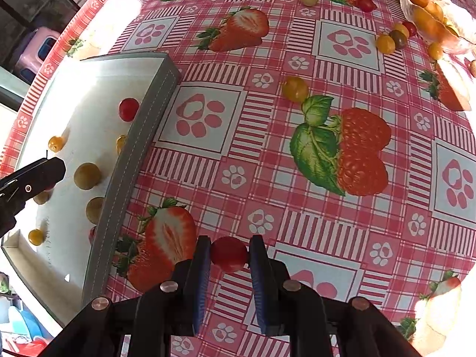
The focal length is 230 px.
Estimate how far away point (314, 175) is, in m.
0.163
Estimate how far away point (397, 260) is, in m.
0.133
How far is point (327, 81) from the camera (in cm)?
17.6
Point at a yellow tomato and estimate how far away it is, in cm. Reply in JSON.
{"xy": [295, 90], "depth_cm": 16.4}
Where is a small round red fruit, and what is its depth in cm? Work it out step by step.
Location: (229, 253)
Endpoints: (229, 236), (229, 273)
Apparent size = 273 - 236 = 37 px
Physical size ≈ 2.0 cm
Distance = focal length · physical size / apparent size = 230 · 2.0 / 37 = 12.4 cm
